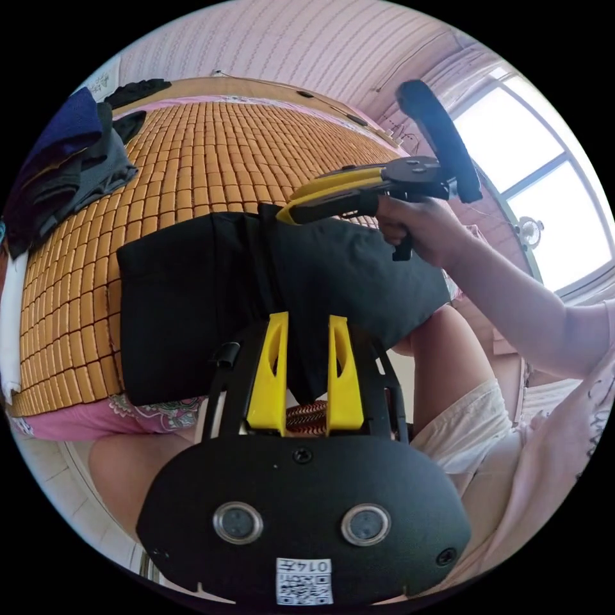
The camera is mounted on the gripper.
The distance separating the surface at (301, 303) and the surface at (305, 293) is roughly 15 mm.
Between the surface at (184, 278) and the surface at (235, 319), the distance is 71 mm.
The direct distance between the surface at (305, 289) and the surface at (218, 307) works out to 103 mm.
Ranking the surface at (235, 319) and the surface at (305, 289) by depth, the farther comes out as the surface at (305, 289).
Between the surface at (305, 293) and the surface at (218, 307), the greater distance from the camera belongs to the surface at (305, 293).
